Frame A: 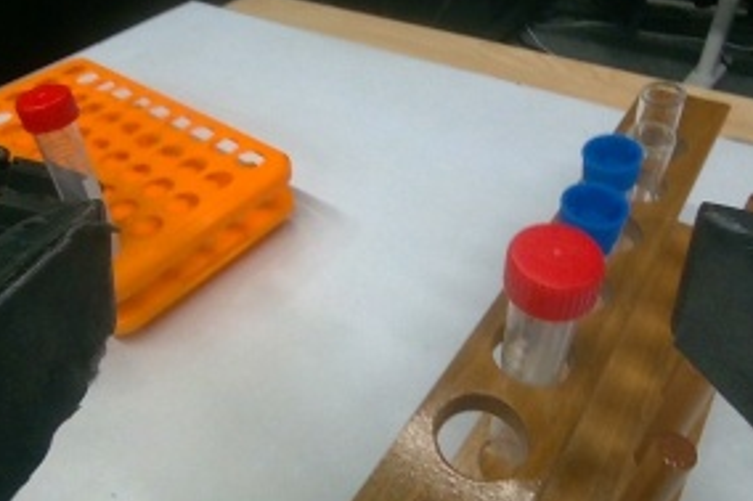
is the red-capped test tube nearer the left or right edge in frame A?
Right.

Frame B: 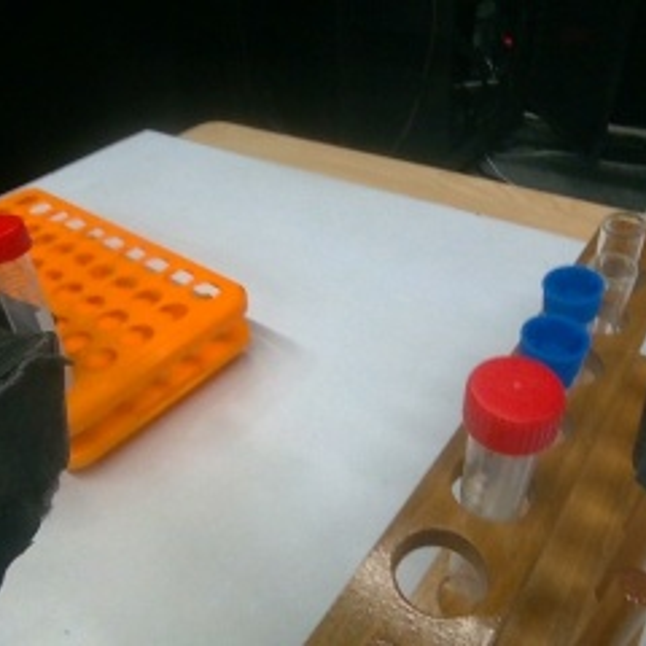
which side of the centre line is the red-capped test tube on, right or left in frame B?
Right.

